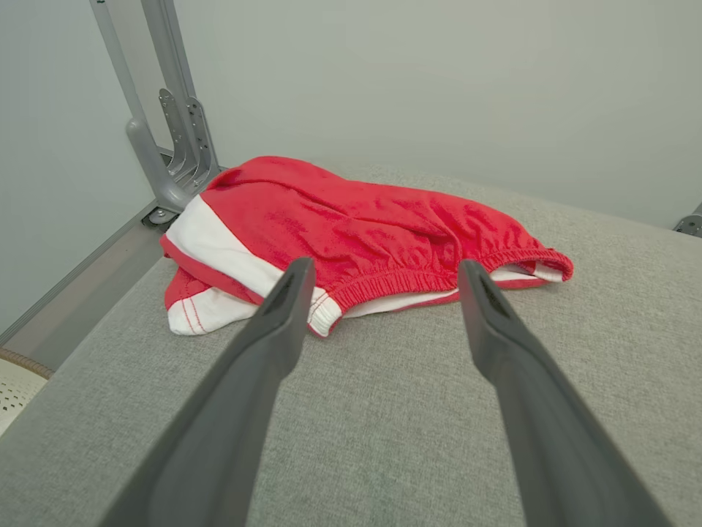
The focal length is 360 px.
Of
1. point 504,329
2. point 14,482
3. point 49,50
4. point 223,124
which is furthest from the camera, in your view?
point 223,124

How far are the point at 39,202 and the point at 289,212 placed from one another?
0.51 m

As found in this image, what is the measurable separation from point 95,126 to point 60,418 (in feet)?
1.79

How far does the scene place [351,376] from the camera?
8.45 inches

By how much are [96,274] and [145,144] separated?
0.27 metres

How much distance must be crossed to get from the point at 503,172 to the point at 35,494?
2.247 ft

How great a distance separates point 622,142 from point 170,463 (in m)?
0.69

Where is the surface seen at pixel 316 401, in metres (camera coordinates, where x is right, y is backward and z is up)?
(-0.019, -0.205, -0.078)

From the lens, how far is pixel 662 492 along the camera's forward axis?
171 millimetres

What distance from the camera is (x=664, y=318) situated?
0.803 feet

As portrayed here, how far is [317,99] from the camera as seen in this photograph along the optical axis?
25.70 inches

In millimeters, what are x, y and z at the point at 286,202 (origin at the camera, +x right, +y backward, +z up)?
(-46, -257, 44)

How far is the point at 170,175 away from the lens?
29.24 inches

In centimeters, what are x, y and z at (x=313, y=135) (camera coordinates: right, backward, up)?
(-7.5, -71.0, 25.7)

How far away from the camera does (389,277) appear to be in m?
0.23

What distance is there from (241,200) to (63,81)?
469mm

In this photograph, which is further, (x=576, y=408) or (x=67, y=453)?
(x=67, y=453)

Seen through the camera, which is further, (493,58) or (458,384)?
(493,58)

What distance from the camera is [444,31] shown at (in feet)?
1.66

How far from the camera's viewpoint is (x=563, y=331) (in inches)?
9.24

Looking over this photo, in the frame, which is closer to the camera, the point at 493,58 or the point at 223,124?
the point at 493,58

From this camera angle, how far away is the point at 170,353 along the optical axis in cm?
23.0

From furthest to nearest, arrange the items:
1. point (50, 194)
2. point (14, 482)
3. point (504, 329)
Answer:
point (50, 194)
point (14, 482)
point (504, 329)
